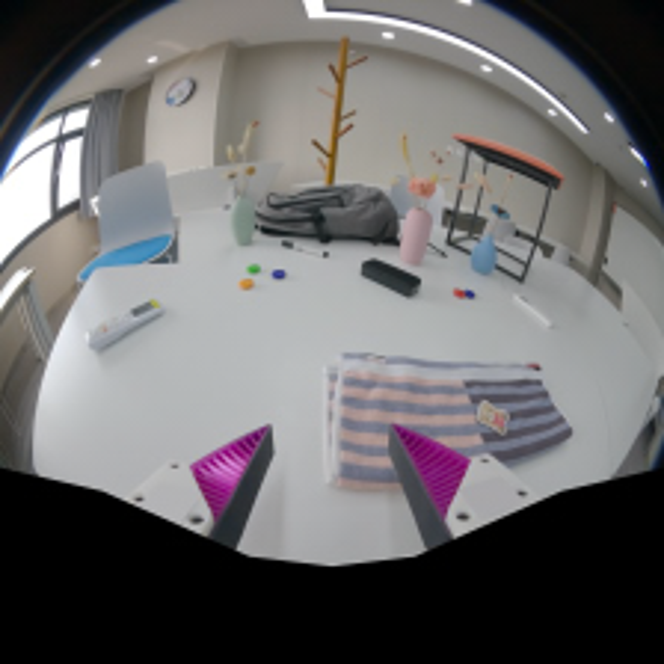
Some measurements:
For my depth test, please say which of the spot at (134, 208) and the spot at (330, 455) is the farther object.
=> the spot at (134, 208)
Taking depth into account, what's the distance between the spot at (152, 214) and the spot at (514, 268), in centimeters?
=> 159.9 centimetres
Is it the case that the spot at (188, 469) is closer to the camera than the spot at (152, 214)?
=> yes
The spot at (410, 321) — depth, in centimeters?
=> 44.7 centimetres
